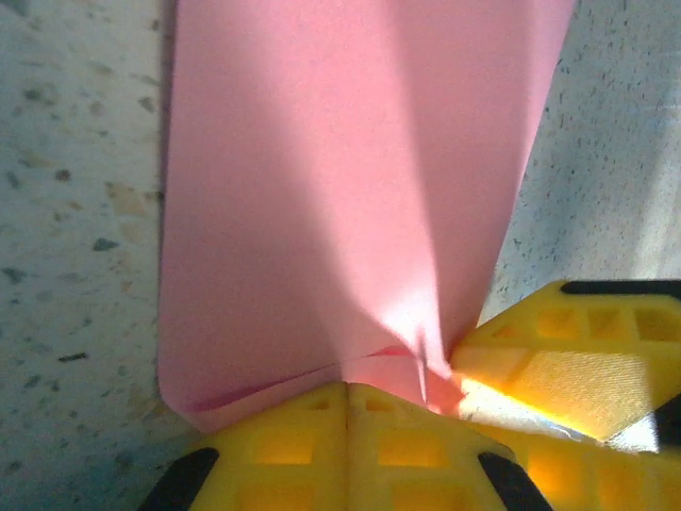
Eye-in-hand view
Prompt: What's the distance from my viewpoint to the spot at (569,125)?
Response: The camera is 145 mm from the spot at (569,125).

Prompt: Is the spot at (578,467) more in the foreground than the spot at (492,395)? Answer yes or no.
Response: yes

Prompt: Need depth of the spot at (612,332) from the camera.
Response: About 110 mm.

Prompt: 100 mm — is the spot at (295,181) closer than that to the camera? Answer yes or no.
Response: yes

